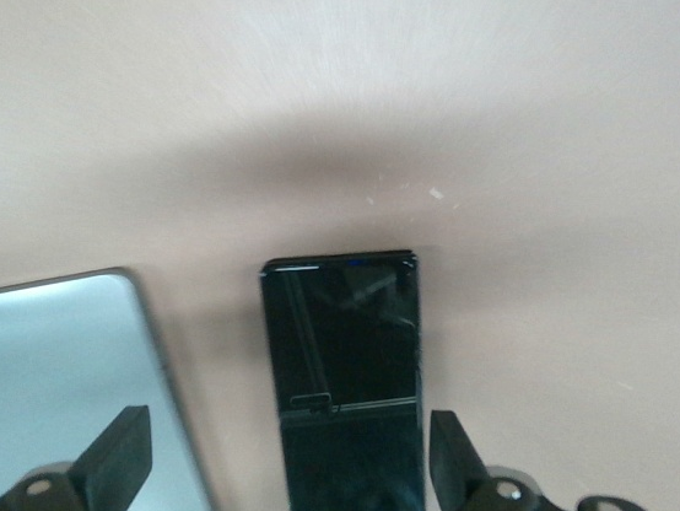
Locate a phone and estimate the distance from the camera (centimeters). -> <347, 387>, 23.1 cm
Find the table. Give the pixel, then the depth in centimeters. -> <325, 74>, 19.8 cm
